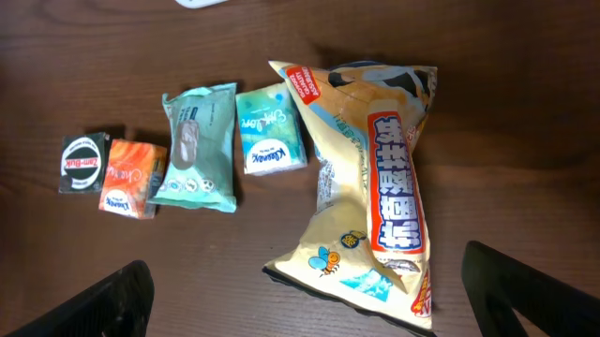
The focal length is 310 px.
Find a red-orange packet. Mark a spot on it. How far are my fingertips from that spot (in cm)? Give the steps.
Where the fingertips would meet: at (296, 278), depth ~ 9.5 cm
Red-orange packet: at (136, 158), depth ~ 29.2 cm
Ahead = object depth - fingertip depth = 29.2 - 9.5 = 19.7 cm
Right of the fingertips ~ -15.5 cm
Down from the fingertips ~ -4.3 cm
Total distance = sqrt(ahead**2 + right**2 + down**2) = sqrt(19.7**2 + (-15.5)**2 + (-4.3)**2) = 25.4 cm
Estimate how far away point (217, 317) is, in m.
0.283
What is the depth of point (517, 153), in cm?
22.9
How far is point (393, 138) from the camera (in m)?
0.178
